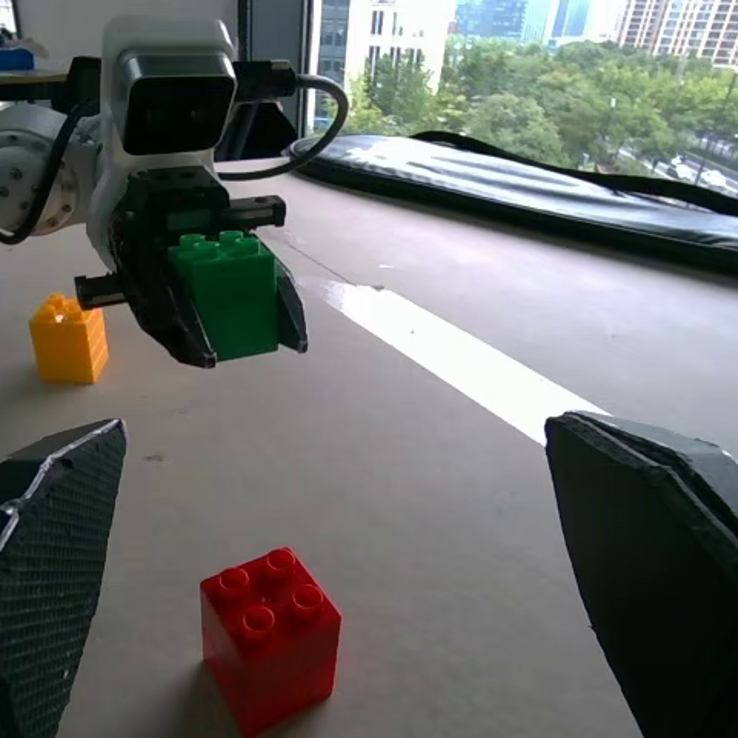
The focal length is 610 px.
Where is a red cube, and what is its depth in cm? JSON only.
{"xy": [269, 618], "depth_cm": 16.5}
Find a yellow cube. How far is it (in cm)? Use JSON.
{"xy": [68, 334], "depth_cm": 31.6}
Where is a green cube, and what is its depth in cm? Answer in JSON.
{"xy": [228, 272], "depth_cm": 21.2}
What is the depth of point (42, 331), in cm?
31.4
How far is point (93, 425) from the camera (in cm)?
9.6
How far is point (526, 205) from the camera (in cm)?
59.9
